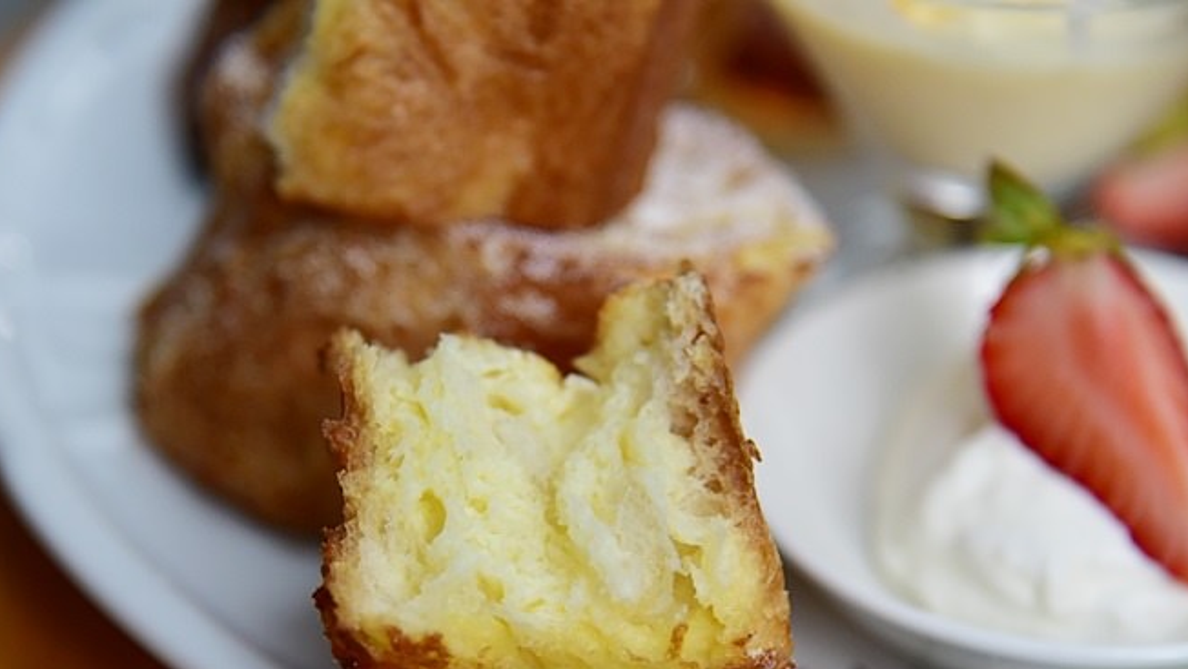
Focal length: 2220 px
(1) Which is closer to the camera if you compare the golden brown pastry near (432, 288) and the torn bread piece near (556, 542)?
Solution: The torn bread piece.
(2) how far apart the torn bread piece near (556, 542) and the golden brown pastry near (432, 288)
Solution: 5.4 cm.
